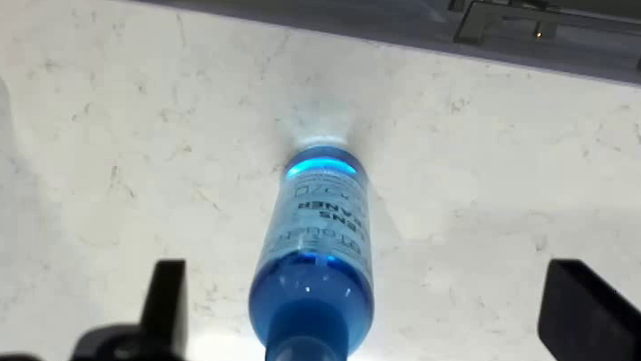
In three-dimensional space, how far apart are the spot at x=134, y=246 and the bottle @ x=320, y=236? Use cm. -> About 18.1 centimeters.
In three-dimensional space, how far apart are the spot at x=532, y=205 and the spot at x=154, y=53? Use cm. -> About 22.4 centimeters.
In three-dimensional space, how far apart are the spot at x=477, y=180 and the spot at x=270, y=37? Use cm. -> About 13.8 centimeters.
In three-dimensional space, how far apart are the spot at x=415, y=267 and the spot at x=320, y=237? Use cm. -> About 15.4 centimeters.
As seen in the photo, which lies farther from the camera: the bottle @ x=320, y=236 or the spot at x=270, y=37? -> Farther: the spot at x=270, y=37
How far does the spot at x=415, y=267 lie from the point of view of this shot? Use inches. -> Its depth is about 15.6 inches.
